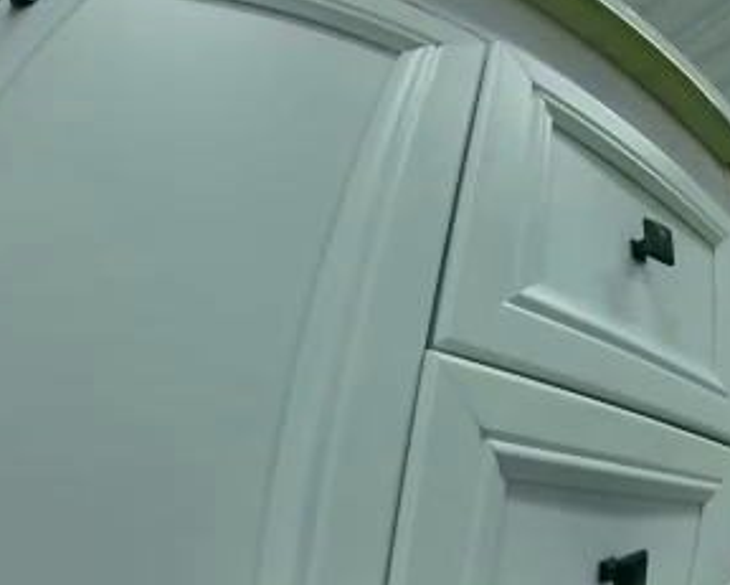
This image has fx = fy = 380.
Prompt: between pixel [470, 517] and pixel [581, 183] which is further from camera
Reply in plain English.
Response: Pixel [581, 183] sits farther back.

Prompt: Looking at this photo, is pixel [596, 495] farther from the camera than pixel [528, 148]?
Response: no

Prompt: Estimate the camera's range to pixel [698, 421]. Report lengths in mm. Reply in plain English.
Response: Around 195 mm.

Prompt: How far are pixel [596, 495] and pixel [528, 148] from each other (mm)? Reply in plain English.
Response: It's about 210 mm.

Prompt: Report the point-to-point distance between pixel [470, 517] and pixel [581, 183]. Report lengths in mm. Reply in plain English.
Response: That's roughly 221 mm.

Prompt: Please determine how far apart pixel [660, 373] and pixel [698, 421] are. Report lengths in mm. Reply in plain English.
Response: Somewhere around 58 mm.

